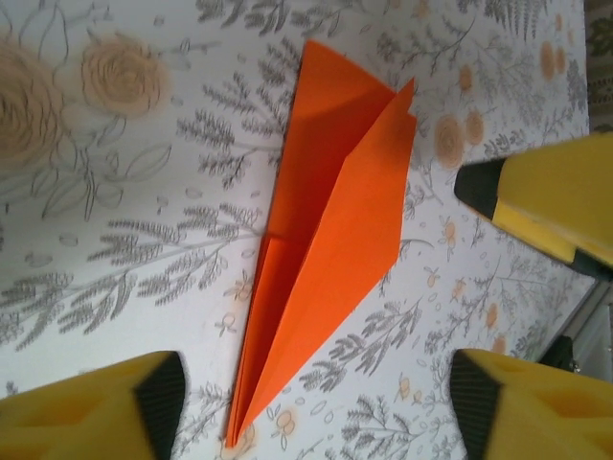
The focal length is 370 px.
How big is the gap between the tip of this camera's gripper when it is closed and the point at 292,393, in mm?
110

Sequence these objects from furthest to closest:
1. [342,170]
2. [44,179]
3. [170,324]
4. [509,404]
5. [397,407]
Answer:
[397,407]
[342,170]
[170,324]
[44,179]
[509,404]

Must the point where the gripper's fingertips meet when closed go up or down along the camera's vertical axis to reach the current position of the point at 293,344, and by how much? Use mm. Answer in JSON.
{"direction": "down", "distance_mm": 23}

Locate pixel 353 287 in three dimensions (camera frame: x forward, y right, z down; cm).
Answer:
(21.4, 2.5, 3.3)

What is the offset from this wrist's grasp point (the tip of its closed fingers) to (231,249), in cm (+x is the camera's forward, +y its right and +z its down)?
(7.2, -3.7, -2.6)

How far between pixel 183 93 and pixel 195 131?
0.016m

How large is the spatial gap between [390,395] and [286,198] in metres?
0.151

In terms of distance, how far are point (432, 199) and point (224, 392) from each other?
0.184 meters

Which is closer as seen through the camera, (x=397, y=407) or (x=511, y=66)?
(x=397, y=407)

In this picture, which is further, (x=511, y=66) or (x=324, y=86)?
(x=511, y=66)

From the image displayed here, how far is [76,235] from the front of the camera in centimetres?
12.8

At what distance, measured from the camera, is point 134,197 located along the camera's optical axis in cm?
14.0

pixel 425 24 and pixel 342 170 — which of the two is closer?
pixel 342 170

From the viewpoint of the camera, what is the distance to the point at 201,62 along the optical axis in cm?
15.4

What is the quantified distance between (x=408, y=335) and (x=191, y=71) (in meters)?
0.205

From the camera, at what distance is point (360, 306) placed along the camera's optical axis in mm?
221

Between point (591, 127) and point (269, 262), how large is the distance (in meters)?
0.565

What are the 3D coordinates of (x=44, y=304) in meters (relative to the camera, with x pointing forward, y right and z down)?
(0.123, -0.088, 0.025)

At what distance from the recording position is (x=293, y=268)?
0.605 feet

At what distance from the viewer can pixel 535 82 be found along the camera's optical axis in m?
0.373

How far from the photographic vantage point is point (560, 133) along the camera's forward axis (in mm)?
424

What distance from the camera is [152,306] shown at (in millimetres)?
146

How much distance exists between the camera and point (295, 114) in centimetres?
18.4

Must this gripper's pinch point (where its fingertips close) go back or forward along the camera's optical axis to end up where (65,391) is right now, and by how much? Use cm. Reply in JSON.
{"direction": "back", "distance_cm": 2.3}

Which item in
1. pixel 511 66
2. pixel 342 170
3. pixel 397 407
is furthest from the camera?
pixel 511 66

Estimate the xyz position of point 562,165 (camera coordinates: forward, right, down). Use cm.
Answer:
(10.6, 7.3, -1.9)

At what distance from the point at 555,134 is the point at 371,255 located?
1.075ft
